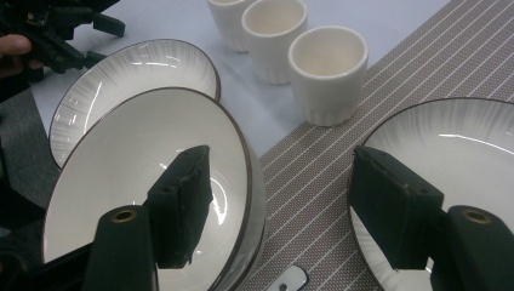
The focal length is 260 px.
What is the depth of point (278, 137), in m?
0.261
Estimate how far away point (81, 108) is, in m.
0.296
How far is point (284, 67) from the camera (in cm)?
26.5
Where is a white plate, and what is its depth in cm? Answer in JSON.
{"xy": [159, 63], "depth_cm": 31.6}
